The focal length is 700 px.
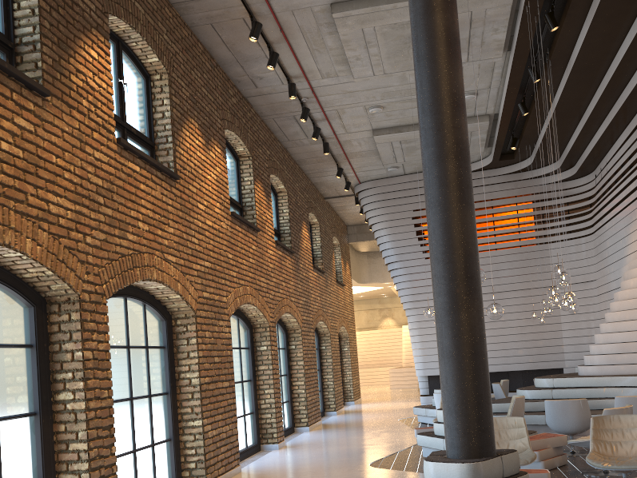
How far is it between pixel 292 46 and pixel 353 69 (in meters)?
1.15

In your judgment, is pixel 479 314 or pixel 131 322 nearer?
pixel 479 314

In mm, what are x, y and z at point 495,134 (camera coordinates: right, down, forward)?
(3832, -2235, 15697)

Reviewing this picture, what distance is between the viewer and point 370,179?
61.7 ft

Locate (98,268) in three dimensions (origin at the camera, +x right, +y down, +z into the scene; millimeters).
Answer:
(-2016, 269, 6465)

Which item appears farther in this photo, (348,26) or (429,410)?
(429,410)

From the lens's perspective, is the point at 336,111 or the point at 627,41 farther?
the point at 336,111

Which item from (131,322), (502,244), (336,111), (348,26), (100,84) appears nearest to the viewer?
(100,84)

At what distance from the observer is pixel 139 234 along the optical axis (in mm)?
7415

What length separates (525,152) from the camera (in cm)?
1665

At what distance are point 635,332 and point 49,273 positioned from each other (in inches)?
373

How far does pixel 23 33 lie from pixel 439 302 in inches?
159

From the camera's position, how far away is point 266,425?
480 inches

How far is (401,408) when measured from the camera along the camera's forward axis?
19202mm

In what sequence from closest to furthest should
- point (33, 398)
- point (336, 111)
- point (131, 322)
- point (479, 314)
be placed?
1. point (479, 314)
2. point (33, 398)
3. point (131, 322)
4. point (336, 111)

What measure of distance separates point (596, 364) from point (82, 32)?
9.63 meters

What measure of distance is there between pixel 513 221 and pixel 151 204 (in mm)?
13311

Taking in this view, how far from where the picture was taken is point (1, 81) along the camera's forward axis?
5353mm

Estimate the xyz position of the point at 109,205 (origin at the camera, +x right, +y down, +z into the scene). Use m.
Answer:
(-2.00, -0.32, 6.81)

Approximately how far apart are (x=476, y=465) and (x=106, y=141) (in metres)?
4.56

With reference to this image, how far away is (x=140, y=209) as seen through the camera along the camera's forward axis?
24.7 feet

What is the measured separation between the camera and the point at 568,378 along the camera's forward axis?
1192cm

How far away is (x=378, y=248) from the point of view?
30.6m
